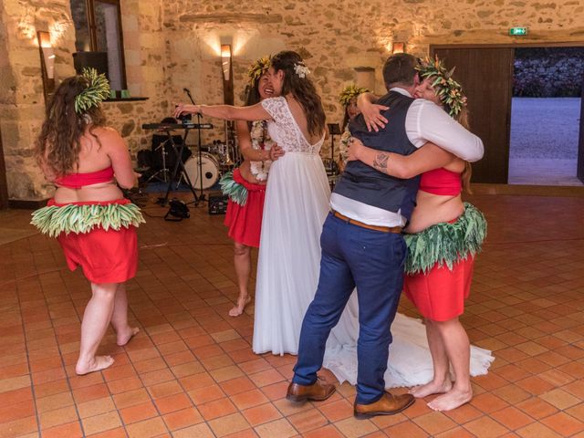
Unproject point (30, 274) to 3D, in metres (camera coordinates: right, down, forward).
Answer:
(-2.20, 0.46, 5.01)

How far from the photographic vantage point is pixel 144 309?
418cm

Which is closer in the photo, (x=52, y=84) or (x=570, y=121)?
(x=52, y=84)

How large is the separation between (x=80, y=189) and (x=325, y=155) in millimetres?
7282

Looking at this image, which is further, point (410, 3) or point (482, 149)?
point (410, 3)

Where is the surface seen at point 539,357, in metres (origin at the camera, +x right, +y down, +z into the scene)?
(1.37, 0.76, 3.28)

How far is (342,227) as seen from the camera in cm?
249

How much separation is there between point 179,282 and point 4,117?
14.0 ft

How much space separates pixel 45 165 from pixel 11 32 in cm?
506

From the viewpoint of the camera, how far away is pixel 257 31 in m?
9.80

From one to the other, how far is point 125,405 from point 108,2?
8.06 metres

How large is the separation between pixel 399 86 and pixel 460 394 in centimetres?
145

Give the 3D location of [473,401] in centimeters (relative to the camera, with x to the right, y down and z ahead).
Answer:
(86, 87, 283)

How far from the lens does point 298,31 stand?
32.2 feet

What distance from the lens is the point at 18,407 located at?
288 cm

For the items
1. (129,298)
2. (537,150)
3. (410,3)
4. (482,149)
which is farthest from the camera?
(537,150)

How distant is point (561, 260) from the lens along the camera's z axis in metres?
5.18

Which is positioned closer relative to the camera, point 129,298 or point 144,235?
point 129,298

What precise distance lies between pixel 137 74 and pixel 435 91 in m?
8.13

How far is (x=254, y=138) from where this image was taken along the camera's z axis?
12.0 feet

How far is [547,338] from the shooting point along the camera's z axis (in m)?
3.53

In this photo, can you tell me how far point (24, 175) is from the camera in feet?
25.2

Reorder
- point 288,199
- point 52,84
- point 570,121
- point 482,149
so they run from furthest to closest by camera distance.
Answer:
point 570,121
point 52,84
point 288,199
point 482,149
